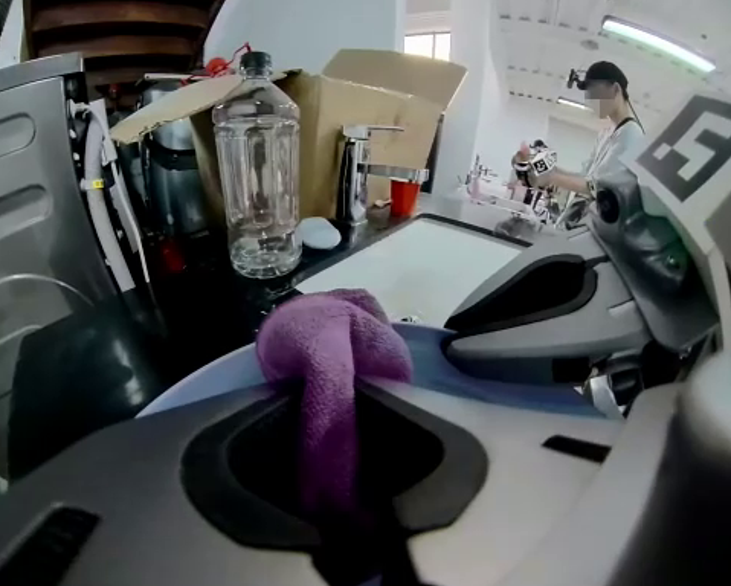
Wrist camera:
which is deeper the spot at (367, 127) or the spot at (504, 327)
The spot at (367, 127)
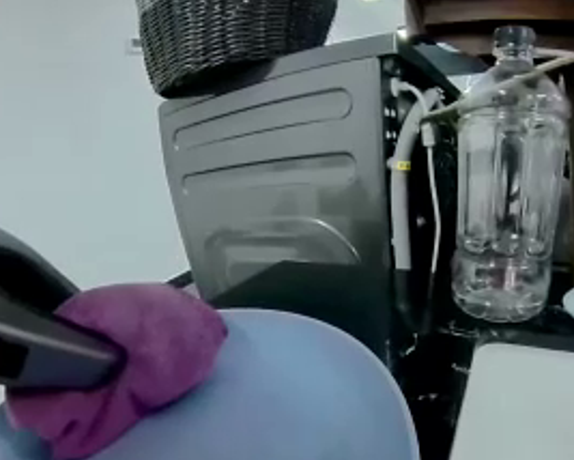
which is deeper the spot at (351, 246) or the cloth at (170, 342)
The spot at (351, 246)
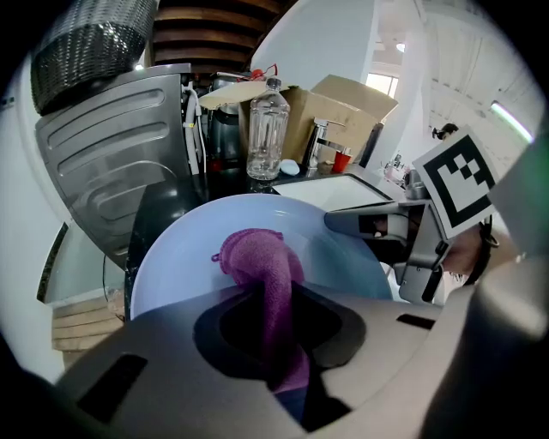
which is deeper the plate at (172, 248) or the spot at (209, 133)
The spot at (209, 133)
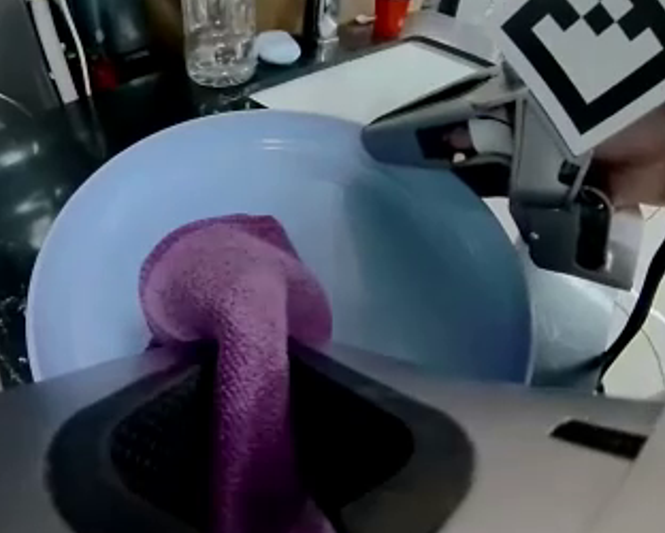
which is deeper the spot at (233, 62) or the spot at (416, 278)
The spot at (233, 62)
